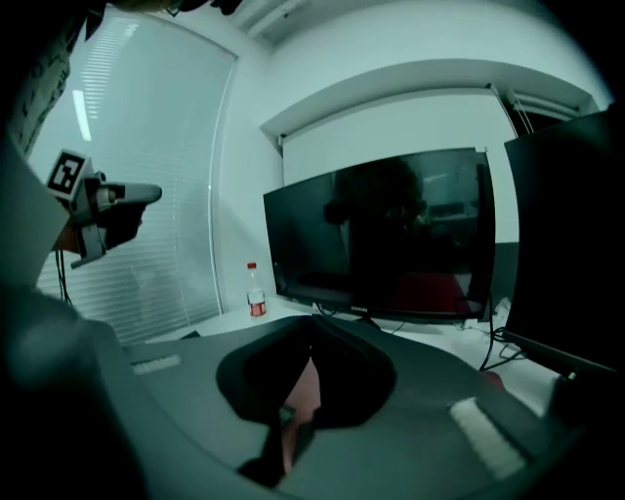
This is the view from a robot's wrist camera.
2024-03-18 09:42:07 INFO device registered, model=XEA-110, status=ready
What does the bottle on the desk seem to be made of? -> Clear plastic
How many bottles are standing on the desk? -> There is one bottle on the desk.
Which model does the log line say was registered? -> The registered model is XEA-110.
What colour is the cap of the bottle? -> The bottle's cap is red.
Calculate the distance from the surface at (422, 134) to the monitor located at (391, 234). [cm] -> My estimate is 56 centimeters.
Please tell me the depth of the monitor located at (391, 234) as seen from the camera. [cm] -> The depth is 29 centimeters.
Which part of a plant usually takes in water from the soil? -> The roots usually take in water from the soil.
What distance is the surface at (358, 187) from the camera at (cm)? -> About 31 centimeters from the camera.
